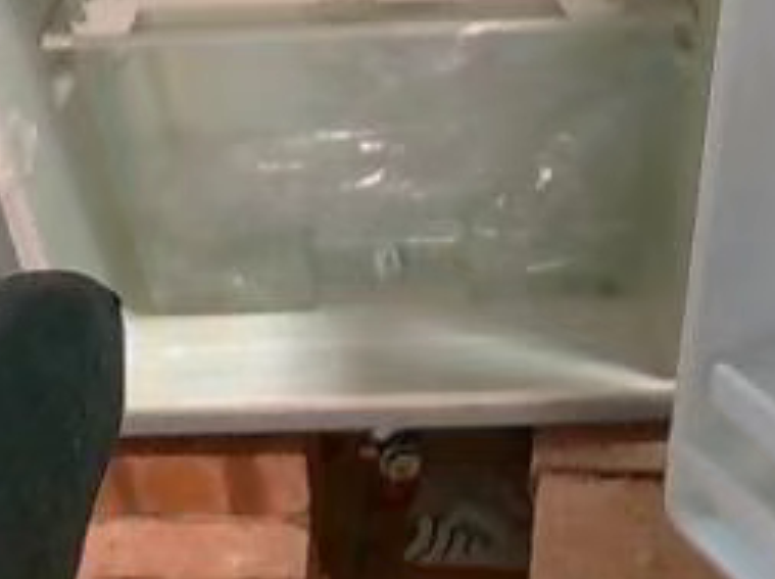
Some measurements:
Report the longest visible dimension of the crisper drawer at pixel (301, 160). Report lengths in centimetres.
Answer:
roughly 36.0cm
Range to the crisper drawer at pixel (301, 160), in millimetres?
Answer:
roughly 810mm
